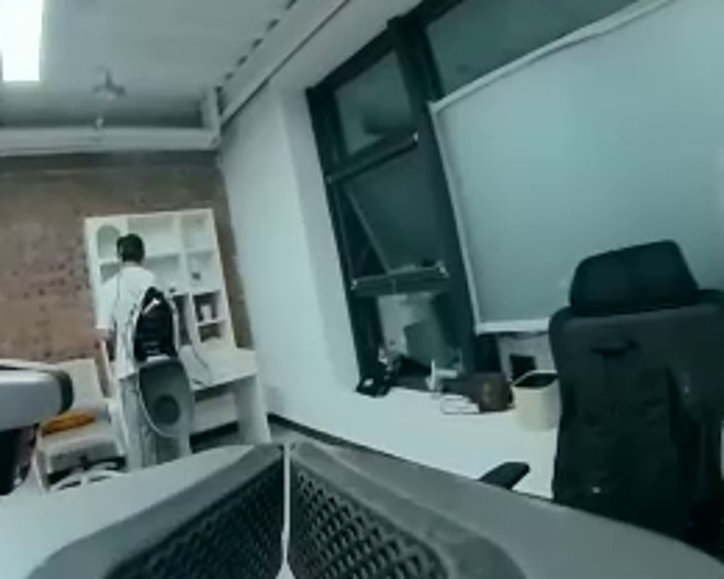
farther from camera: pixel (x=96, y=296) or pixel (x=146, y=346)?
Pixel (x=96, y=296)
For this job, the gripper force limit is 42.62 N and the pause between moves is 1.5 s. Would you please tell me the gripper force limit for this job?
The gripper force limit for this job is 42.62 N.
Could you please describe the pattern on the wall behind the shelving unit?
The wall behind the shelving unit has a brick pattern.
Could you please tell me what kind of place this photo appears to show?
It appears to be an indoor office or workspace.
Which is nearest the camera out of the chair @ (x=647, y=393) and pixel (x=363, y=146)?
The chair @ (x=647, y=393)
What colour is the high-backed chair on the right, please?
The high-backed chair on the right is black.
